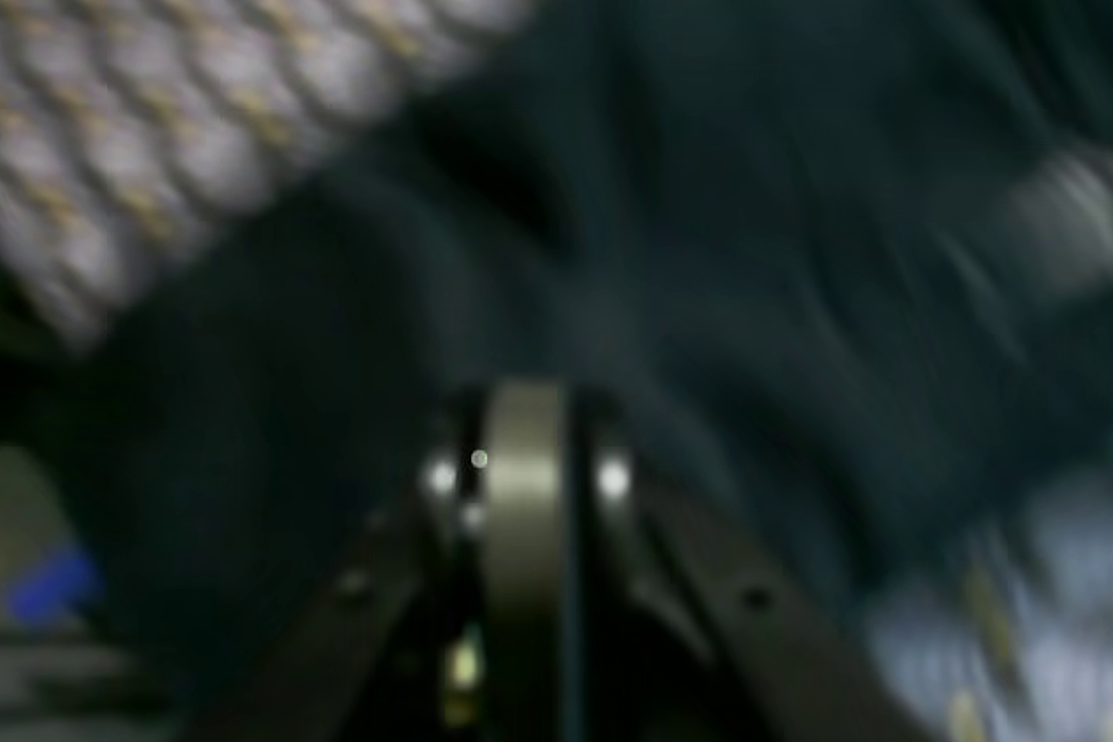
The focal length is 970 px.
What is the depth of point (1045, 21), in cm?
20.4
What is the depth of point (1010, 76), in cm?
20.5
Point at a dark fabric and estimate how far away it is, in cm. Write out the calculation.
Pixel: (686, 220)
Endpoints: (486, 67), (883, 579)
Size in pixels = sqrt((883 - 486)**2 + (579 - 67)**2) = 648 px
Actual size ~ 15.1 cm
Distance from the camera = focal length * actual size / size in pixels = 970 * 15.1 / 648 = 22.6 cm
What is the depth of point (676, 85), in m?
0.222
